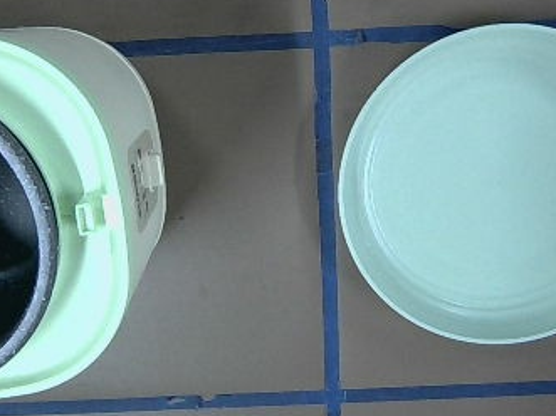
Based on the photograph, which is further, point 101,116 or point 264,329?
point 264,329

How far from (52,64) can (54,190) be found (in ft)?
0.175

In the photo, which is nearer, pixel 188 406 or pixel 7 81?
pixel 7 81

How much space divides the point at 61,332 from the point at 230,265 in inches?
7.45

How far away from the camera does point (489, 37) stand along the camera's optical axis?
448mm

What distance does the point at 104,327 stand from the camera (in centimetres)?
34.4

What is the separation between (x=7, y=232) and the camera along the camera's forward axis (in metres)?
0.455

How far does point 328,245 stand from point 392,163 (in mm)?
71

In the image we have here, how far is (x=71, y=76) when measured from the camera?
1.085 ft

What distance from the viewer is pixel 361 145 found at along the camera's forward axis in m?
0.469

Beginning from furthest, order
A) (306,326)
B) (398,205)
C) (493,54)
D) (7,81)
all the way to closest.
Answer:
(306,326) > (398,205) > (493,54) > (7,81)

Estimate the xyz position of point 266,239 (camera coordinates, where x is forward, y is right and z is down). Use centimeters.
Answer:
(51.0, -0.8, 2.0)

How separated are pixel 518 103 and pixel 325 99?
0.119m

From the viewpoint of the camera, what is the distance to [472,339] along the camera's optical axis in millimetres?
498

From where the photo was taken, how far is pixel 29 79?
0.309 meters

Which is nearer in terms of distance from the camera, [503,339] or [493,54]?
[493,54]

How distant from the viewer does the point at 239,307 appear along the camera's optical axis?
0.524 metres

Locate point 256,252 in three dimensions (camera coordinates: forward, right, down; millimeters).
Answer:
(513, -14, 29)

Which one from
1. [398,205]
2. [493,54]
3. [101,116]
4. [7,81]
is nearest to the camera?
[7,81]

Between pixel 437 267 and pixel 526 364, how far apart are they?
99mm

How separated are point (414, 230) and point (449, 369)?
0.107 metres

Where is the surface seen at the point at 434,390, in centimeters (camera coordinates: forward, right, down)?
(53.7, 10.6, 12.3)

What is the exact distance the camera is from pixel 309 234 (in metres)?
0.508
